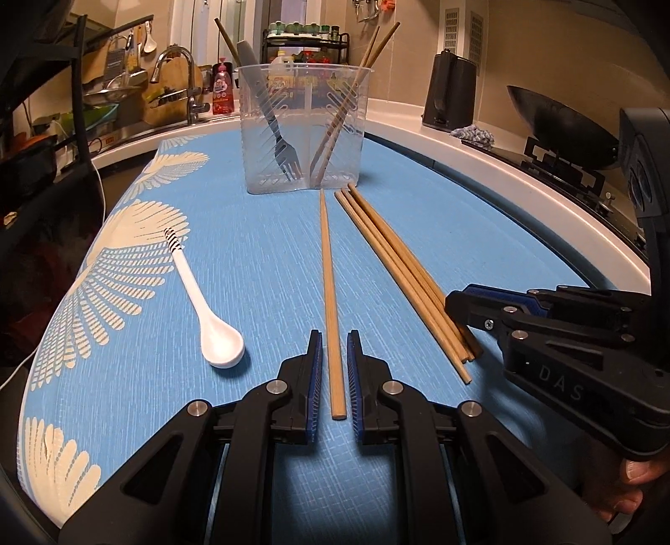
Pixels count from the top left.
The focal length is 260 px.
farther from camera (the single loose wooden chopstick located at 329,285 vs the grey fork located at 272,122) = grey fork
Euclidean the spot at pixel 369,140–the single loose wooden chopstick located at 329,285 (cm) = 54.4
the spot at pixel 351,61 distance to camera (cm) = 92.0
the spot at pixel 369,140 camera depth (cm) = 58.2
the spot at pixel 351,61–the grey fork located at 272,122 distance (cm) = 108.8
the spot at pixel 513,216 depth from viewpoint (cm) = 29.1
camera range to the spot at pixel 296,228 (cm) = 22.7
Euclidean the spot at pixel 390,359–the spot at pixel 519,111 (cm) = 61.1
